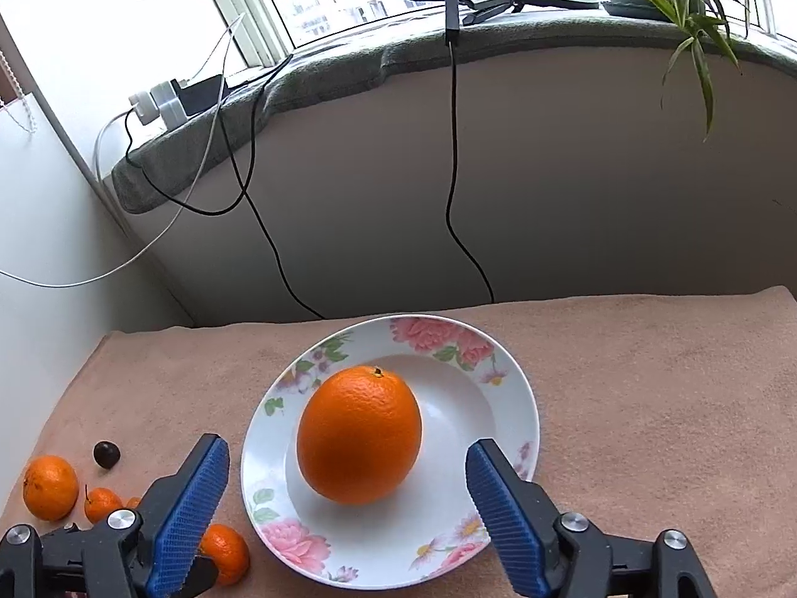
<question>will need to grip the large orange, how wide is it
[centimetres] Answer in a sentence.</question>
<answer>It measures about 6.2 centimetres.</answer>
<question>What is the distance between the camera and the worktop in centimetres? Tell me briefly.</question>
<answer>Close to 16.5 centimetres.</answer>
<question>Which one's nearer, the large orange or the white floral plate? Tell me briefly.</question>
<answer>Should be the large orange.</answer>
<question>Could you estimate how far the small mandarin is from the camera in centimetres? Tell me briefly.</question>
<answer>About 20.0 centimetres from the camera.</answer>
